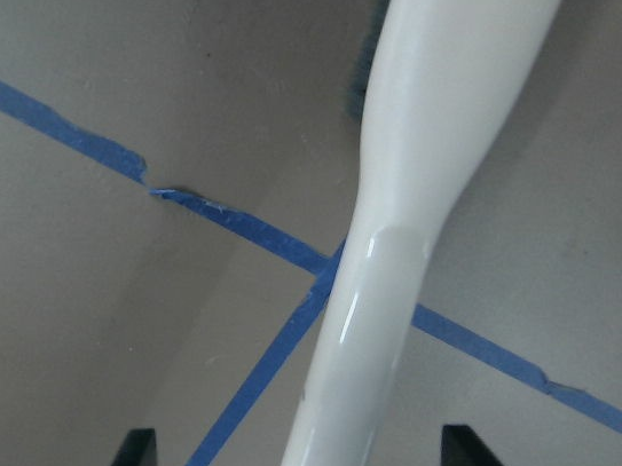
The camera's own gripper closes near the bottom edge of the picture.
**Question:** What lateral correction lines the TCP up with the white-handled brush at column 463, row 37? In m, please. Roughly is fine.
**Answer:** right: 0.04 m

